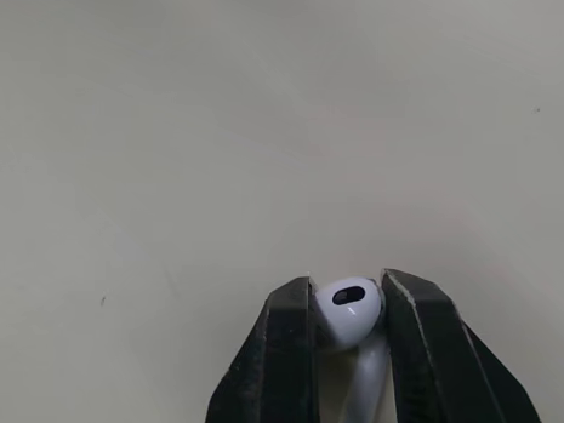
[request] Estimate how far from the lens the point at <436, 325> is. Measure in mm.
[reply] ~71 millimeters
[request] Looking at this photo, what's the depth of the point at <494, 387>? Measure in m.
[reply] ~0.062 meters
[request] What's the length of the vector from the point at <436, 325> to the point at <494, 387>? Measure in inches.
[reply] ~0.5 inches
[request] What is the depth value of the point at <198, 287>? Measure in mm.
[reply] ~106 millimeters
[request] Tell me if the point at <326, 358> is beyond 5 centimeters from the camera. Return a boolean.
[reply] true
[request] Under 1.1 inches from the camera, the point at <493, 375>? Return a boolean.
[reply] false
